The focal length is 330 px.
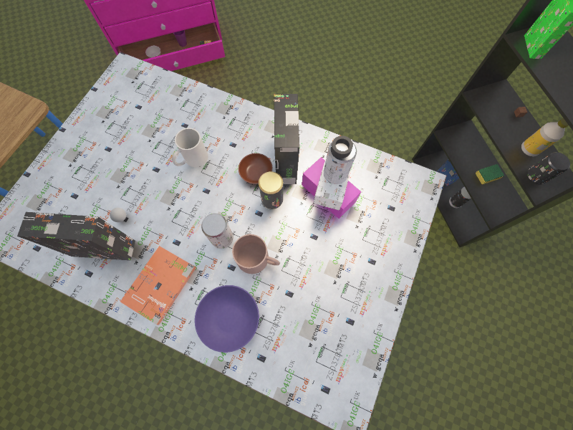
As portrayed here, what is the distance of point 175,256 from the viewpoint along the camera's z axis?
930mm

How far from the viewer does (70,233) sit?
2.476 ft

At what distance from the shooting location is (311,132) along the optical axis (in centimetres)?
108.9

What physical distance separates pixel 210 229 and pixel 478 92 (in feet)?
3.99

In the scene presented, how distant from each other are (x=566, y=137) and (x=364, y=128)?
1170mm

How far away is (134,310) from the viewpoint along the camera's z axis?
880 millimetres

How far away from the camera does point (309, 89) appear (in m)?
2.05

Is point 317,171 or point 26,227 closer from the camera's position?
point 26,227

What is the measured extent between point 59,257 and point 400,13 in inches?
95.82

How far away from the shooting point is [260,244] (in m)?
0.95

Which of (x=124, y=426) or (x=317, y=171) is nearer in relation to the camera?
(x=317, y=171)

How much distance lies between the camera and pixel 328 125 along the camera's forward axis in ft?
6.43

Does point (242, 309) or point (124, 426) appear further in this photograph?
point (124, 426)

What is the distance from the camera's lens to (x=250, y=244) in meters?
0.96

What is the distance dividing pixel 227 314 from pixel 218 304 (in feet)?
0.12

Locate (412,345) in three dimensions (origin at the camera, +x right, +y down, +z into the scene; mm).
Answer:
(587, 603, 1554)

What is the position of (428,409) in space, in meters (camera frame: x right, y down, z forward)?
(0.622, 0.851, 1.465)

